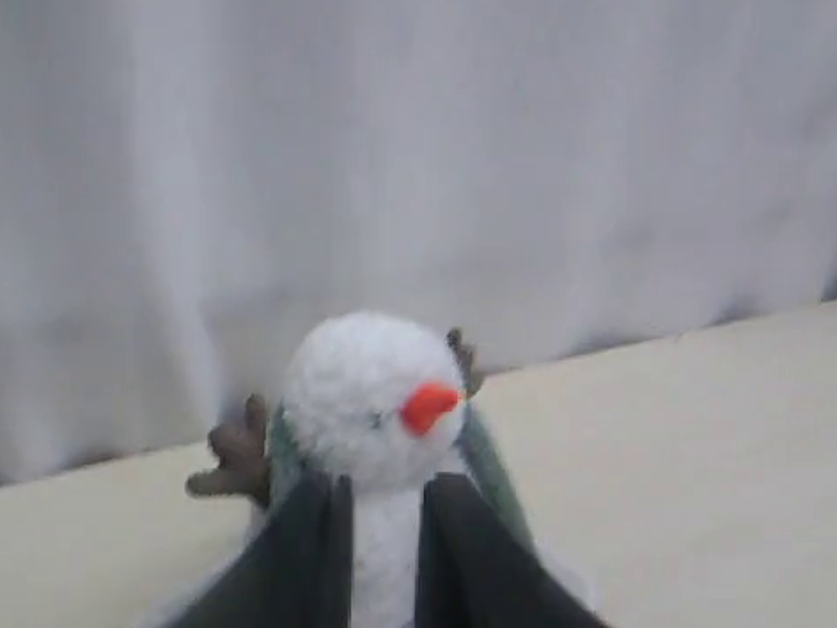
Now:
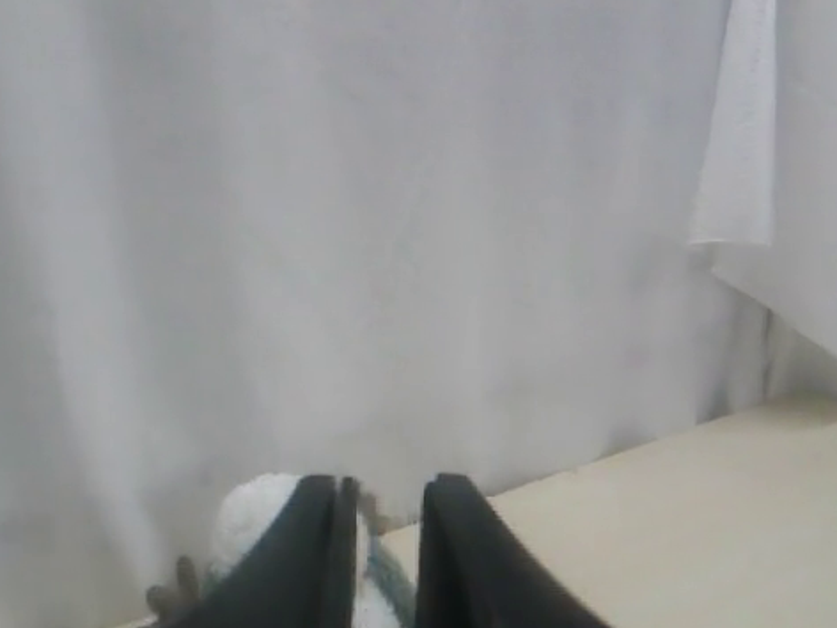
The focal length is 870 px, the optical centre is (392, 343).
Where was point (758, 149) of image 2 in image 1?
out of view
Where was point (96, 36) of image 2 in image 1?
out of view
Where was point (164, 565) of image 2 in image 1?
[225, 390]
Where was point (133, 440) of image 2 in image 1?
[202, 249]
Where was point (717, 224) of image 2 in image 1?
out of view
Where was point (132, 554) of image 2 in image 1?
[191, 375]
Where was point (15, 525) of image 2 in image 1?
[64, 329]
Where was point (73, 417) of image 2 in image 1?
[136, 214]
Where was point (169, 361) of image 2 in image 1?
[250, 160]
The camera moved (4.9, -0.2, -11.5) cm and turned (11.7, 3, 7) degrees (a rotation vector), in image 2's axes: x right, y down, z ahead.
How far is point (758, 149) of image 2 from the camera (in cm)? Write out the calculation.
Match in image 1: out of view, so can't triangulate
Depth: about 95.8 cm
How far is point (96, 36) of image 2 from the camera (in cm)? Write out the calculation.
Match in image 1: out of view, so can't triangulate
Depth: about 62.9 cm
